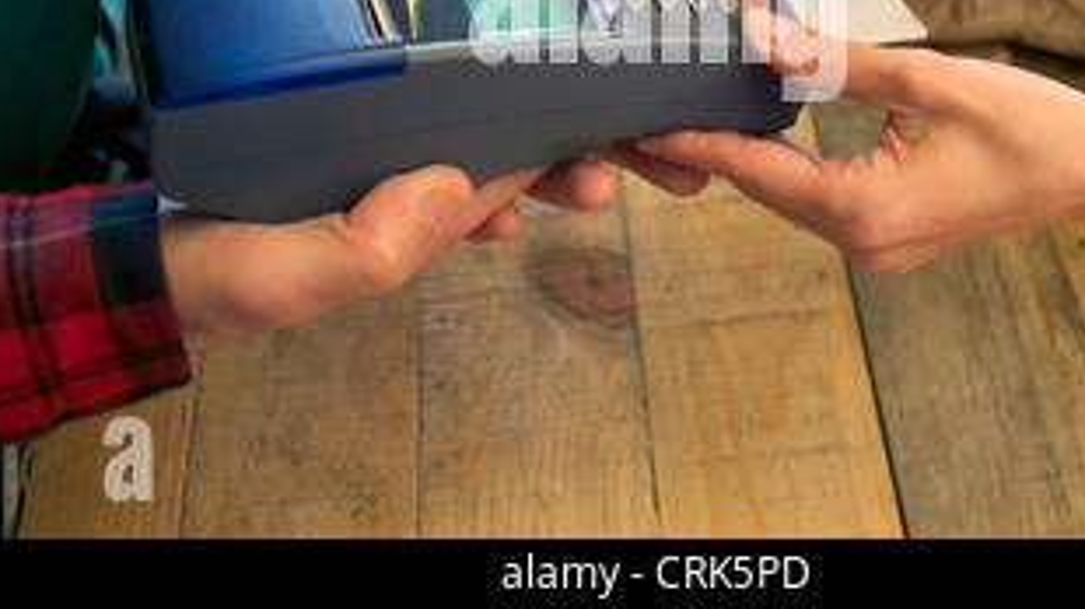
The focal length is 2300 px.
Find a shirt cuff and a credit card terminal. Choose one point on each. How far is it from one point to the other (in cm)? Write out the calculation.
Shirt cuff: pixel (61, 306), depth ~ 66.4 cm
Credit card terminal: pixel (439, 40), depth ~ 65.5 cm
Offset across the image ~ 13.4 cm
Depth offset = 66.4 - 65.5 = 0.9 cm
Total distance = sqrt(offset across the image**2 + depth offset**2) = sqrt(13.4**2 + 0.9**2) = 13.4 cm
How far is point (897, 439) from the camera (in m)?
0.773
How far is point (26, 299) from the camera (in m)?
0.660
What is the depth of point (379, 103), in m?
0.654
